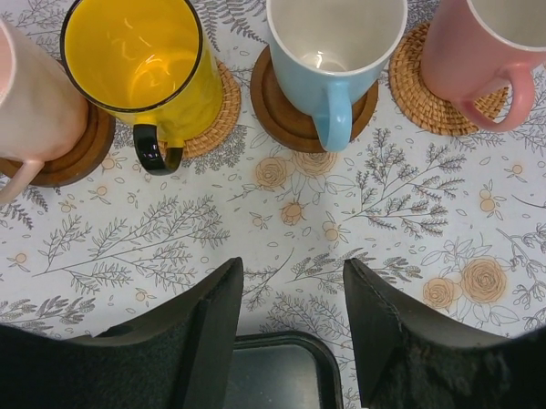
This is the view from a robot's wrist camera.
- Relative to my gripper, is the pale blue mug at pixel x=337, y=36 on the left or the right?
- right
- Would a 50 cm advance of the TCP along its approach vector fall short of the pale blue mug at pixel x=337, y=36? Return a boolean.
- false
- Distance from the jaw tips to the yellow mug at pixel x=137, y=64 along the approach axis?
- 202 mm
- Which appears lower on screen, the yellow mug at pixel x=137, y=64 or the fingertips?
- the fingertips
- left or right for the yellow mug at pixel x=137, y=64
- left
